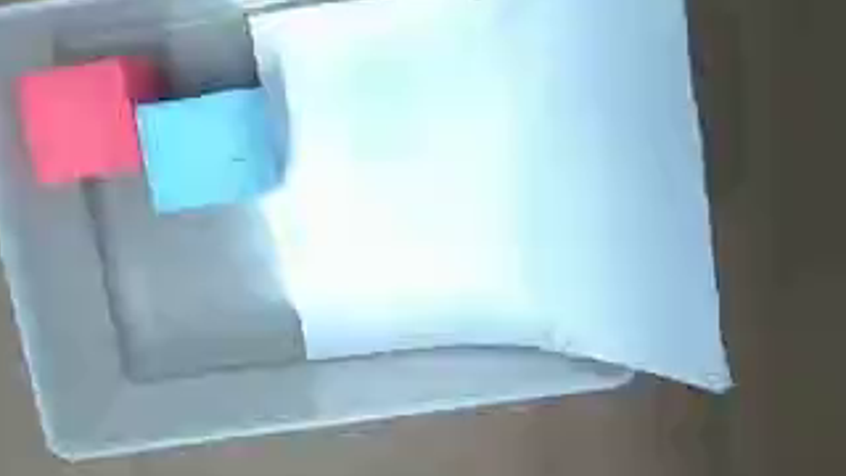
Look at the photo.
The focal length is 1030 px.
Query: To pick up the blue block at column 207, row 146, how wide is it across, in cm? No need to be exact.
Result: It measures about 8 cm.
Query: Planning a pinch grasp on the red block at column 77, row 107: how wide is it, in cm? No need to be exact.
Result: It measures about 6 cm.
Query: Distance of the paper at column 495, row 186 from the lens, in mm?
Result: 617 mm from the camera.
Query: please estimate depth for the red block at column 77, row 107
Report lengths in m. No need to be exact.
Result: 0.56 m.
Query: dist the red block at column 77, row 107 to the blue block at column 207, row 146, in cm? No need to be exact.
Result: My estimate is 7 cm.
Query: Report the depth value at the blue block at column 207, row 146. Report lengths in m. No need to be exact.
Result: 0.56 m.
